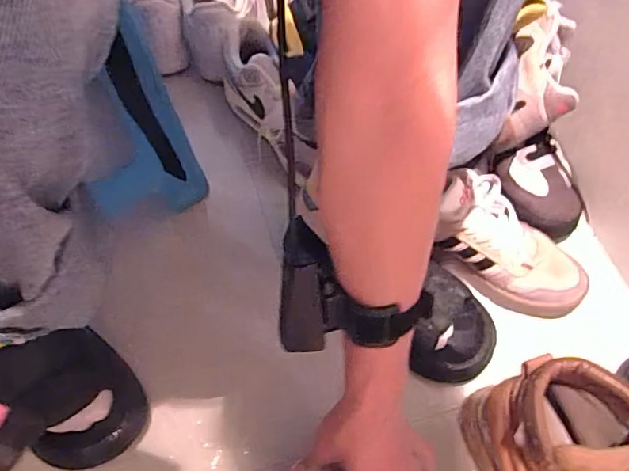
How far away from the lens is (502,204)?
22.84 inches

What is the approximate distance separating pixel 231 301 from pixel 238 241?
0.085 meters

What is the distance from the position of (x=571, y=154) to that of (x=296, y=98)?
355 millimetres

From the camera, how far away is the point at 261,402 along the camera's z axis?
0.534 m

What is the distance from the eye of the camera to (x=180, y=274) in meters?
0.630

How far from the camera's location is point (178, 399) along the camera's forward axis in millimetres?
529

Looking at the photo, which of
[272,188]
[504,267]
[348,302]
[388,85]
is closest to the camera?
[388,85]

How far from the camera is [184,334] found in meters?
0.581

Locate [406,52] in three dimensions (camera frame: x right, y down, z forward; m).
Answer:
(0.043, -0.083, 0.253)

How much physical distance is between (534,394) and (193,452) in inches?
13.36

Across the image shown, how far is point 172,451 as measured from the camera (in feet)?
1.635

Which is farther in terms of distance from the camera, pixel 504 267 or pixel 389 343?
pixel 504 267

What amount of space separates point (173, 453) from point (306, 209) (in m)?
0.301

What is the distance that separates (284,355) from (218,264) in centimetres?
15.4

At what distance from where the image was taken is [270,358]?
1.850ft

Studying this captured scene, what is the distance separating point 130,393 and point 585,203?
58.6cm

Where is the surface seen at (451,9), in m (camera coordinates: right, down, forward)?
(0.066, -0.106, 0.265)

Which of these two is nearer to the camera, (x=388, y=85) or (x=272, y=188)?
(x=388, y=85)

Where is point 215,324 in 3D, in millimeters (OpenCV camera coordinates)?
(-119, 110, 592)

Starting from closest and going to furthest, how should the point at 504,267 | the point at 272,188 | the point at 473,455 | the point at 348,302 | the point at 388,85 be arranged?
the point at 388,85 < the point at 348,302 < the point at 473,455 < the point at 504,267 < the point at 272,188

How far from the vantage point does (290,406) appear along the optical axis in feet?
1.739

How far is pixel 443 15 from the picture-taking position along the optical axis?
0.261 metres
